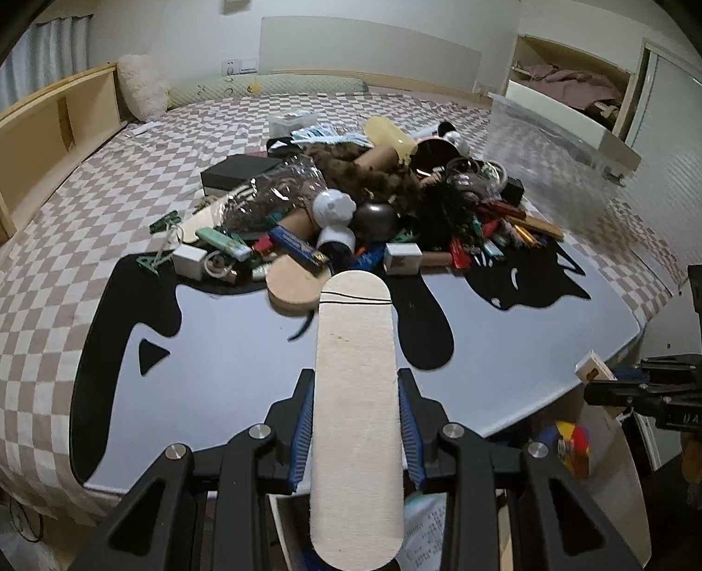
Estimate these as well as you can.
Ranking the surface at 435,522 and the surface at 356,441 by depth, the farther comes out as the surface at 435,522.
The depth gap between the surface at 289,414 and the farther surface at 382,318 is 39 mm.
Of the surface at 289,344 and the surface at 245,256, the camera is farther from the surface at 245,256.
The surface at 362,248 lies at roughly 337 mm from the camera.
